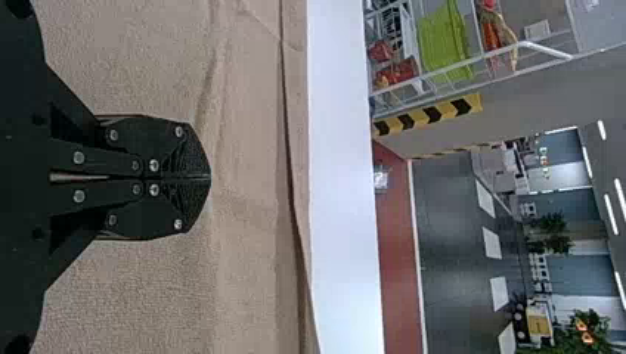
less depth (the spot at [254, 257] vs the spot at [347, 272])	the spot at [254, 257]
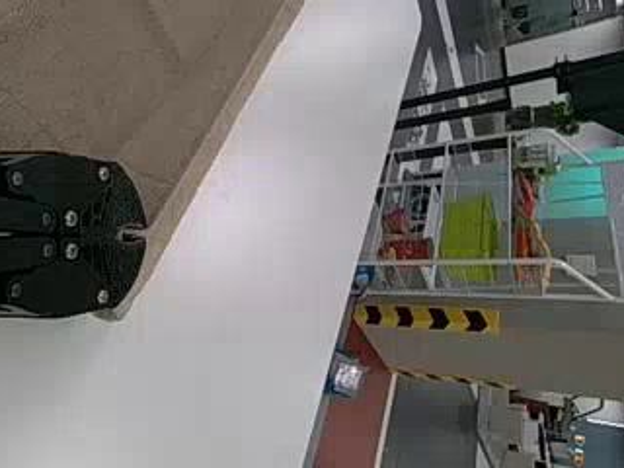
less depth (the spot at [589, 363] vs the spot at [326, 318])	the spot at [326, 318]
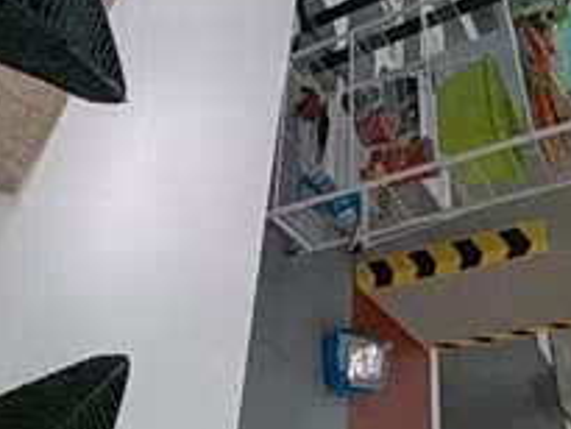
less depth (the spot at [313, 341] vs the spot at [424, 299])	the spot at [313, 341]
